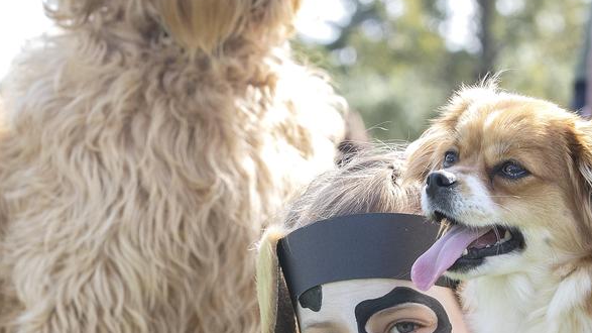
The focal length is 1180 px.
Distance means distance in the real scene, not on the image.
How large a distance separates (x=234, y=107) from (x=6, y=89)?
718 mm

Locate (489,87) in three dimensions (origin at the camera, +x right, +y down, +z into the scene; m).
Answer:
(0.38, -0.16, 2.33)

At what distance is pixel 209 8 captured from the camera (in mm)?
3082

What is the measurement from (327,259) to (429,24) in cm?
1772

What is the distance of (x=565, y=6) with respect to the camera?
2044 centimetres

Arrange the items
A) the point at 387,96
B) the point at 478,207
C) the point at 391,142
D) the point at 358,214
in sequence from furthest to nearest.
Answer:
the point at 387,96 → the point at 391,142 → the point at 358,214 → the point at 478,207

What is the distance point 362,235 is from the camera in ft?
7.90

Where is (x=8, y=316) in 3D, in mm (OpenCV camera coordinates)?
(-787, 409, 3226)

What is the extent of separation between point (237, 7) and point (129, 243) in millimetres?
688

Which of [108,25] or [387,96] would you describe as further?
[387,96]

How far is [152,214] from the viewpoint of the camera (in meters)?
3.09

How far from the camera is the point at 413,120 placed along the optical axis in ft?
61.6

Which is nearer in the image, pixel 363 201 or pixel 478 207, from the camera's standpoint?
pixel 478 207

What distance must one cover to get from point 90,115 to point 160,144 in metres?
0.20

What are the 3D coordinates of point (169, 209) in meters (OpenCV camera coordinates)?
(-0.33, 0.11, 3.09)

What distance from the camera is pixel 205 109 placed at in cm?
316

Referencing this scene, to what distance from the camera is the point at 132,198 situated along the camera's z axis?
3080 mm

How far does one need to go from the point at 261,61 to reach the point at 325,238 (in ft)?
3.17

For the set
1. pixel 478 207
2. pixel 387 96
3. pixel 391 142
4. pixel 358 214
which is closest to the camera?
pixel 478 207

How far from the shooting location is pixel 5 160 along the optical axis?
330 centimetres

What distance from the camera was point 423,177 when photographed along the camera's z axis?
219 centimetres

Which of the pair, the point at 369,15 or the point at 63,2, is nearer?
the point at 63,2

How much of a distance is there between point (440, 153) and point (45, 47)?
1.65 meters
